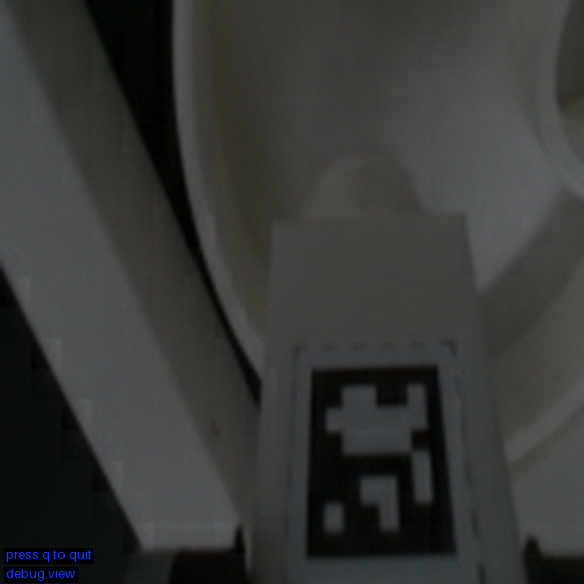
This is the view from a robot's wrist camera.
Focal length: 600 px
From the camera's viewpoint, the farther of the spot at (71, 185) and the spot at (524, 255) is the spot at (524, 255).
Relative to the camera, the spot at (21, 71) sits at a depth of 0.12 m.
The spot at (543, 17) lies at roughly 0.12 m from the camera.
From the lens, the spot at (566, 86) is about 0.14 m away.
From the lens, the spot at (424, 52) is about 0.14 m away.
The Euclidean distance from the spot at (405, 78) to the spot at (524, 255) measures 0.04 m.
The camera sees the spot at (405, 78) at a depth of 0.14 m.
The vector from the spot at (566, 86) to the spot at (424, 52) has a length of 0.03 m.
